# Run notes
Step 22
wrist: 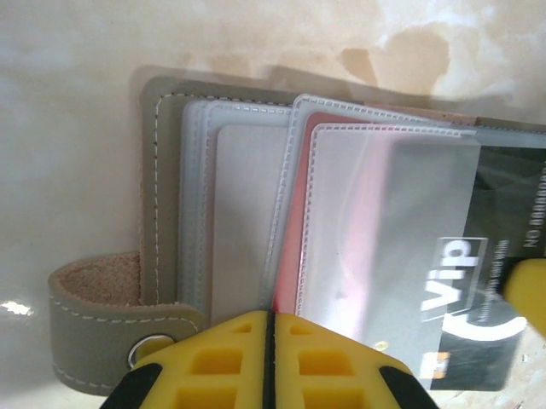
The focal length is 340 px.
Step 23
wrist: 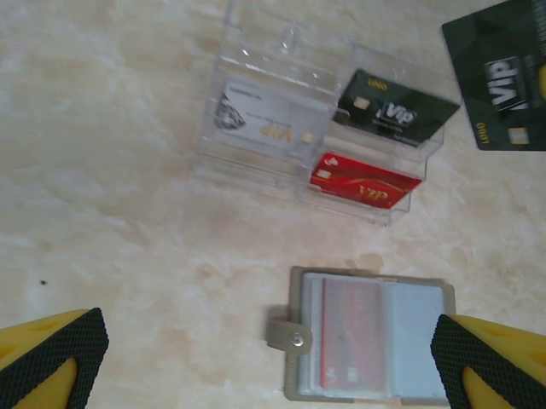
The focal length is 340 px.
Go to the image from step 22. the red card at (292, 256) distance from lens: 3.5 inches
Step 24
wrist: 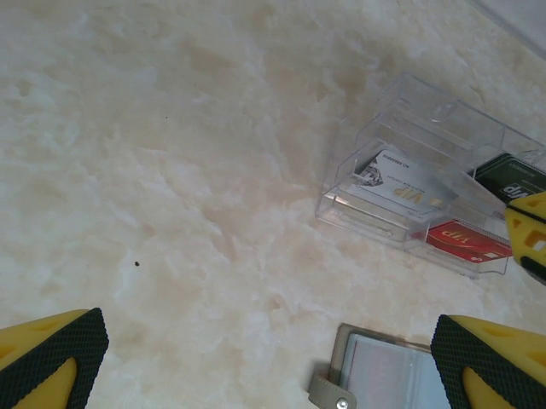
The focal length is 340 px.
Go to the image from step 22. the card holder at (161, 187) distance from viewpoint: 3.0 inches
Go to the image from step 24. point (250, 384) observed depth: 10.7 inches
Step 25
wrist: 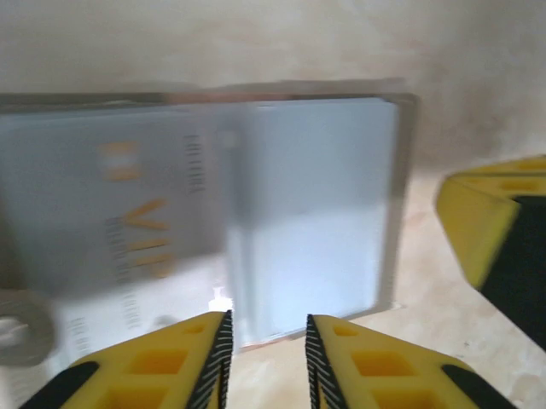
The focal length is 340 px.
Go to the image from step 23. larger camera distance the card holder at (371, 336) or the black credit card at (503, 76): the card holder
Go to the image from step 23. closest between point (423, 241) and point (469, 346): point (469, 346)
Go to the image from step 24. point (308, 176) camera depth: 12.5 inches
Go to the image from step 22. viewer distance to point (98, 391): 2.7 inches
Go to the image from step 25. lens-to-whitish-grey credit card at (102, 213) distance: 4.3 inches
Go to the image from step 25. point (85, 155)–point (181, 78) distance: 1.5 inches
